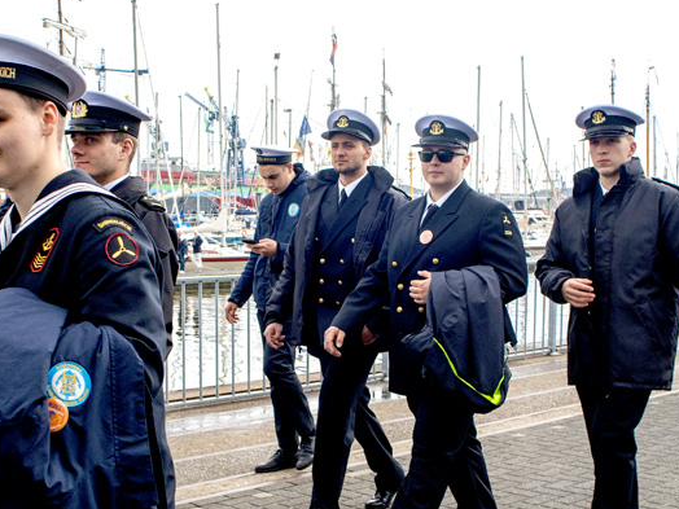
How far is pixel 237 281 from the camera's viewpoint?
8.03 metres

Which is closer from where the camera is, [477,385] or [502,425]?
[477,385]

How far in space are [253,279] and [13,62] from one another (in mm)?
5515

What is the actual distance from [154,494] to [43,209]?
67cm

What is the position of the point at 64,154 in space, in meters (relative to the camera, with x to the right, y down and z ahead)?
(-0.68, -0.25, 2.40)

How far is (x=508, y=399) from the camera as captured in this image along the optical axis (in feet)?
31.1

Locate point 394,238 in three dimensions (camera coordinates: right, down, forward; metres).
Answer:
(0.27, -0.08, 5.05)

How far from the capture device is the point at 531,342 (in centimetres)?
1264

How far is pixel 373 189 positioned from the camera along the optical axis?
595cm

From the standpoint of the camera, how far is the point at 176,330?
10297mm

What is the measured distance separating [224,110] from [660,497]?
40.2m

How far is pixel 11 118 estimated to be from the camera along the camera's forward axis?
2228 millimetres

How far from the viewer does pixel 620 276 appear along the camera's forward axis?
483 centimetres

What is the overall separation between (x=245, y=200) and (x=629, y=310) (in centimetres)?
4672

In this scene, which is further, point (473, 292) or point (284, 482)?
point (284, 482)

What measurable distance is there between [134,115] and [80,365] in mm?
2203

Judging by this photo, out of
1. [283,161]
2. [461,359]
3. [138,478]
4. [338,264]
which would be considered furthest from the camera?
[283,161]

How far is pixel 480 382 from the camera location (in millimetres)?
4476

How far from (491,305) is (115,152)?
182 centimetres

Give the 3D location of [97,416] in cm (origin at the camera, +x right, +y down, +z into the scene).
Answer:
(-48, 32, 193)

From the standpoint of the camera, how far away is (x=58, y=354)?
75.6 inches

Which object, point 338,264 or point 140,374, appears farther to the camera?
point 338,264

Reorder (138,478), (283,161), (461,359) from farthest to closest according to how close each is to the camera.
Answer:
1. (283,161)
2. (461,359)
3. (138,478)
